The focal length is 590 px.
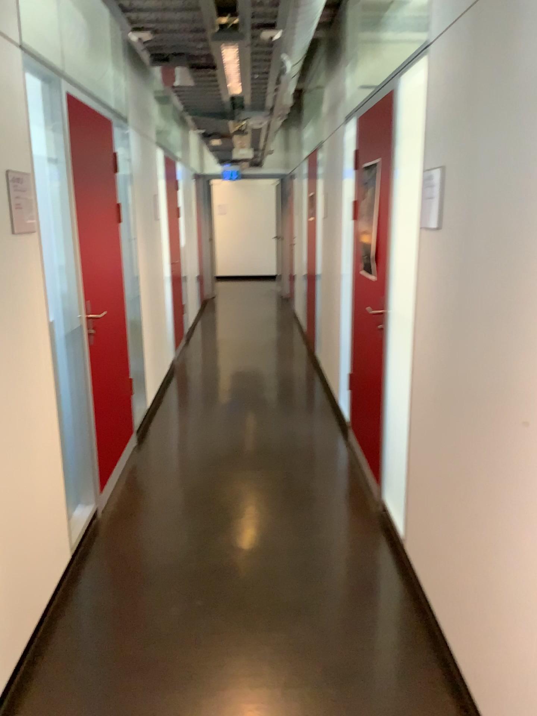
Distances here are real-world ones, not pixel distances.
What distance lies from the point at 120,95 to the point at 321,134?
1.61 metres

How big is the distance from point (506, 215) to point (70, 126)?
2112mm

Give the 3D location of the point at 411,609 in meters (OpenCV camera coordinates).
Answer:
(0.58, 1.04, 2.38)

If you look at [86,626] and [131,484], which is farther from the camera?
[131,484]

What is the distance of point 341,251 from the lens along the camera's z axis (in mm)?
4281

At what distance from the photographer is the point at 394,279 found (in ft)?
8.55

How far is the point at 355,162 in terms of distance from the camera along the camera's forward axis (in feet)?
11.0

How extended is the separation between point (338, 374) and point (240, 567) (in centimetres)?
203

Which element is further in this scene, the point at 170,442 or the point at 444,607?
the point at 170,442

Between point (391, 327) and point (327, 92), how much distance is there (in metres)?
2.63

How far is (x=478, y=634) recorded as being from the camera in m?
1.74

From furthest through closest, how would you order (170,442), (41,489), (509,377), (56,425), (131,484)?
1. (170,442)
2. (131,484)
3. (56,425)
4. (41,489)
5. (509,377)

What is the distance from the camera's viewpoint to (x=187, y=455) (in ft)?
12.9

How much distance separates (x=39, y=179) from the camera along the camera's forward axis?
2.34 m

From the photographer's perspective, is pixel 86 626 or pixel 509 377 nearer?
pixel 509 377

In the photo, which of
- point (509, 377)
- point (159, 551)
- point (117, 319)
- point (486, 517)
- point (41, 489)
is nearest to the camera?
point (509, 377)

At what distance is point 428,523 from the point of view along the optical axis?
2244 mm

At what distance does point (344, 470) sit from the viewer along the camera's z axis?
3705 millimetres

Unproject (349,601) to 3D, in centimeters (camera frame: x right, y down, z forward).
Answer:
(34, 104, 244)

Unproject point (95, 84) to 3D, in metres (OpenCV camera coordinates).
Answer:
(-1.06, -1.64, 3.65)

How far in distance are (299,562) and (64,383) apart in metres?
1.40

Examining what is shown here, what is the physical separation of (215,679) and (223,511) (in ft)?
3.85

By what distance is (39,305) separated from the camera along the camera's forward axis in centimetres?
228
